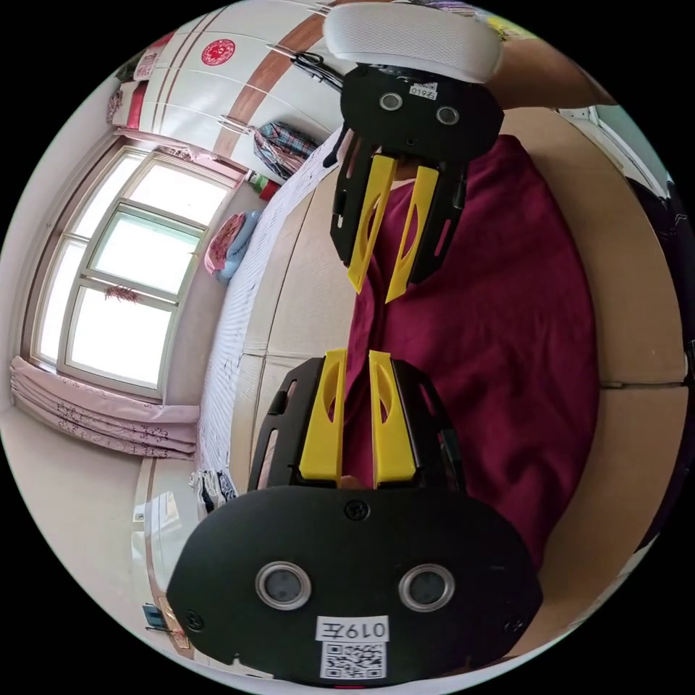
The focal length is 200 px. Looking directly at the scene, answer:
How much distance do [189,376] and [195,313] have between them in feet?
3.310

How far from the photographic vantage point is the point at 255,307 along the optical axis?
124.0cm

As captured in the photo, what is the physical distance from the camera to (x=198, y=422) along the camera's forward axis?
256.1 centimetres

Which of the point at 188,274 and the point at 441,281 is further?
the point at 188,274

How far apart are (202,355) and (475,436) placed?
3603 millimetres

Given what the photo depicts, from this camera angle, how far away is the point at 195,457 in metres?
2.381

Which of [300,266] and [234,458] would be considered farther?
[234,458]

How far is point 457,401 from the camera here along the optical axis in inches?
10.48

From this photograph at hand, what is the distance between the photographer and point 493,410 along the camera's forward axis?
0.230m

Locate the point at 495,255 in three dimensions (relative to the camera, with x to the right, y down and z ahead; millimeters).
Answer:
(238, -160, 261)

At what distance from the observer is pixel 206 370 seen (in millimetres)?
2735

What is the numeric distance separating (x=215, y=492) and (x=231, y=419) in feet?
1.787

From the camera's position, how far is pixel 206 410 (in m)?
2.147

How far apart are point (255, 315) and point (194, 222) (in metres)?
3.595

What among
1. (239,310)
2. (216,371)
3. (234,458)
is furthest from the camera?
(216,371)

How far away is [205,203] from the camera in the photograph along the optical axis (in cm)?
279.2

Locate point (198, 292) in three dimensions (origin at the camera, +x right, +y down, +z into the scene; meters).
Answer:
(-2.469, -0.982, 2.668)

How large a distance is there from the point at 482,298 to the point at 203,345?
11.816ft

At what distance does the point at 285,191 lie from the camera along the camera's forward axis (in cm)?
186.0

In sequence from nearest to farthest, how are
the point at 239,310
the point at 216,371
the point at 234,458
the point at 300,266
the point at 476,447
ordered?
the point at 476,447, the point at 300,266, the point at 234,458, the point at 239,310, the point at 216,371

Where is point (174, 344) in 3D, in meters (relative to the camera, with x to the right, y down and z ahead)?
(-2.760, -0.123, 2.475)

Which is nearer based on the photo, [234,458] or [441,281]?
[441,281]

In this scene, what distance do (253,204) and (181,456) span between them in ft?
15.422
